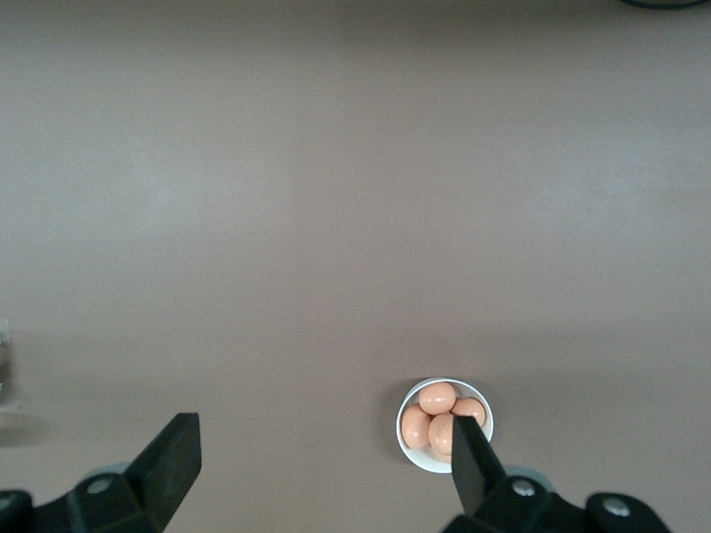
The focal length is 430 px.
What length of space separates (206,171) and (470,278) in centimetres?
36.5

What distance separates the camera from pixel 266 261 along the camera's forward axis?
1.817ft

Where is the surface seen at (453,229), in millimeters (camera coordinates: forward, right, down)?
(551, 122, -50)

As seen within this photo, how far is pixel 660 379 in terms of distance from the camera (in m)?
0.563

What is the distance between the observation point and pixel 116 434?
1.869ft

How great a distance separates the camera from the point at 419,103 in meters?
0.540

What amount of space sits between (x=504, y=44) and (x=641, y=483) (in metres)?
0.603

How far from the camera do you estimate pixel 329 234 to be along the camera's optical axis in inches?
21.71

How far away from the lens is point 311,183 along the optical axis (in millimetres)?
547

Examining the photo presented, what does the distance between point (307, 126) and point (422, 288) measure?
9.97 inches

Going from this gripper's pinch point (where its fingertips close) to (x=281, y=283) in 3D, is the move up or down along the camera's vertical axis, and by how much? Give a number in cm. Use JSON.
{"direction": "up", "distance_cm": 4.0}

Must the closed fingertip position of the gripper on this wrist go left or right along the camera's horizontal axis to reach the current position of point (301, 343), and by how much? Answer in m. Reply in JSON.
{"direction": "left", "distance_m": 0.063}

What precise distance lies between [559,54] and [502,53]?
0.072 meters

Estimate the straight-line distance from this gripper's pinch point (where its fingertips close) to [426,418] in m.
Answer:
0.394

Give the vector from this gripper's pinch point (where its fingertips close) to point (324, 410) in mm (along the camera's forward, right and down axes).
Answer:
(403, -33, 128)

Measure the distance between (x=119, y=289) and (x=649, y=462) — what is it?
738mm

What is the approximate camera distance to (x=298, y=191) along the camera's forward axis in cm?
54.8

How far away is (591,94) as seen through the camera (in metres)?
0.539

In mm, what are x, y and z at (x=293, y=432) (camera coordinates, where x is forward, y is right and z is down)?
(569, -85, 218)

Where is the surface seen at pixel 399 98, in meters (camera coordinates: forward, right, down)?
(0.540, 0.052, -0.214)

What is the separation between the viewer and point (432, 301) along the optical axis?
55.7 centimetres

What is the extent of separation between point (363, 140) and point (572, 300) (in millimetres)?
340
